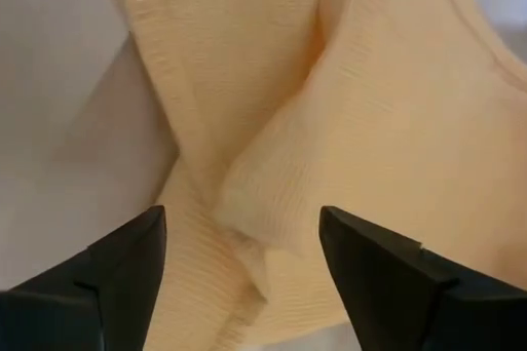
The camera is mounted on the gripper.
how should the end effector move to reach the towel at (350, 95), relative to itself
Round it.
Answer:
7cm right; 3cm up; 9cm forward
